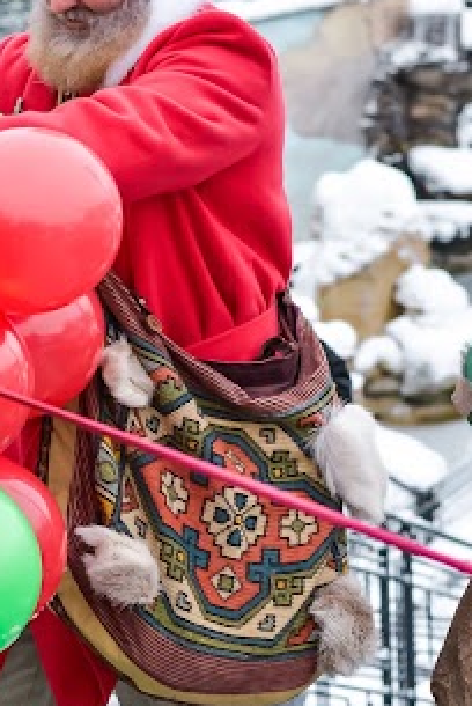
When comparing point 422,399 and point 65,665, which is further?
point 422,399

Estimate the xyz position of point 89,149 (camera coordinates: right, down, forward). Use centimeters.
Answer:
(-19, -26, 255)

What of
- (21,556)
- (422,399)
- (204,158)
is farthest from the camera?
(422,399)

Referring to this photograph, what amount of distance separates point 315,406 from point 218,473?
1.89ft

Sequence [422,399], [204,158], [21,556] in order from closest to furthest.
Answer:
[21,556]
[204,158]
[422,399]

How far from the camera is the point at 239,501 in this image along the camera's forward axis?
2.87 metres

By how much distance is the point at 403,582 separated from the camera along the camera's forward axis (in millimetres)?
6183

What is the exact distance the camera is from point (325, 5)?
18241mm

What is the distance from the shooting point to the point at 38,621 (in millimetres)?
2921

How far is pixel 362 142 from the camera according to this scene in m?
18.6

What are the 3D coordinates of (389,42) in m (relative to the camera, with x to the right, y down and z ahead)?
(1.47, -2.97, 19.22)

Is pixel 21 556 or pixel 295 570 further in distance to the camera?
pixel 295 570

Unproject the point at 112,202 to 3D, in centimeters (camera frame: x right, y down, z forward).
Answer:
(-15, -18, 243)

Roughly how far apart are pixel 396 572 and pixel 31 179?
4303 mm

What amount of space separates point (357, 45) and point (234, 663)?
16.3 m

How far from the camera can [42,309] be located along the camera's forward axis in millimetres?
2424

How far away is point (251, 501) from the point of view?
113 inches

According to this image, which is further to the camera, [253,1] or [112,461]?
[253,1]

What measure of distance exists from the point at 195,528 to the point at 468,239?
15233 millimetres

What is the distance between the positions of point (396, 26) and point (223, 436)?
666 inches

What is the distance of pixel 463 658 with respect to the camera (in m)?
2.98

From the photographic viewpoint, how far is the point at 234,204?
114 inches

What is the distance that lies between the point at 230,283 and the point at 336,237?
13400mm
